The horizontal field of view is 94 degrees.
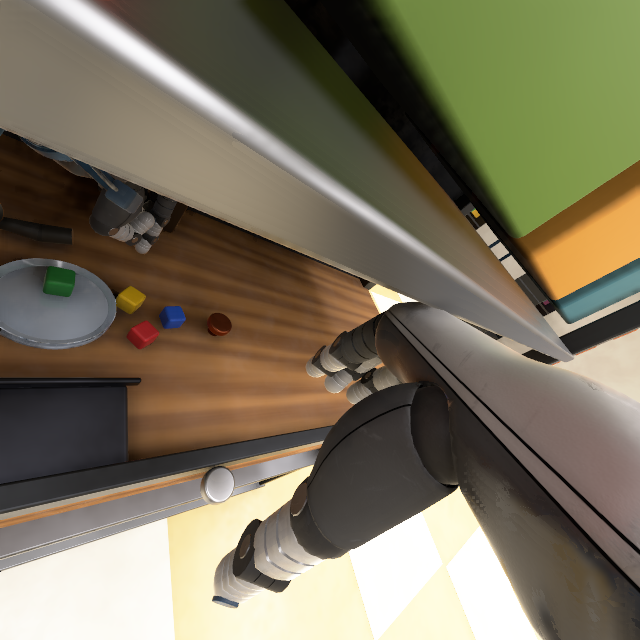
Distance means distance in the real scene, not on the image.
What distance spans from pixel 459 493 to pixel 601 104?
2948 millimetres

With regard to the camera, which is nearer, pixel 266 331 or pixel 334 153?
pixel 334 153

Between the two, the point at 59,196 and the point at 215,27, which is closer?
the point at 215,27

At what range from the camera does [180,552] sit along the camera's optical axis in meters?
1.027

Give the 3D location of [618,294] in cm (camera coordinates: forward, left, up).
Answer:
(56.3, -56.6, 4.8)

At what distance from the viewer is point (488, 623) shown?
185.9cm

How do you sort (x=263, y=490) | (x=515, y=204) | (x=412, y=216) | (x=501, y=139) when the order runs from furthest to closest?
1. (x=263, y=490)
2. (x=515, y=204)
3. (x=501, y=139)
4. (x=412, y=216)

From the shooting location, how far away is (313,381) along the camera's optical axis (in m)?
0.595

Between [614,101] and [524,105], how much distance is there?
0.204 feet

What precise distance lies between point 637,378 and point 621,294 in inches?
224.82

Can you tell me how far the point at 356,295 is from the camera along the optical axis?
3.160ft

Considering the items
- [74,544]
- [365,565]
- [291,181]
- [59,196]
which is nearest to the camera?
[291,181]

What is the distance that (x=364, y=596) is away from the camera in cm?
139.5

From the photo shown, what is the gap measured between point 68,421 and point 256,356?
27.5 cm

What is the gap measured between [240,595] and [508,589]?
310.9cm

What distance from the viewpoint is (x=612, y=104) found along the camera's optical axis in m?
0.161

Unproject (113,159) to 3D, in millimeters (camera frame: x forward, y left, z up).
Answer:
(47, 32, 25)

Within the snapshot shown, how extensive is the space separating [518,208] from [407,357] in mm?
173

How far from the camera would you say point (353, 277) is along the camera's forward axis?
102.8 cm

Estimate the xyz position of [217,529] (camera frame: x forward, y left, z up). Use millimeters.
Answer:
(1139, 393, -804)

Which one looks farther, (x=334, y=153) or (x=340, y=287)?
(x=340, y=287)

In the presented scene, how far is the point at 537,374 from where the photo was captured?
0.260 ft

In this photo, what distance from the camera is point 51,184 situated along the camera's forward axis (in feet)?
1.433
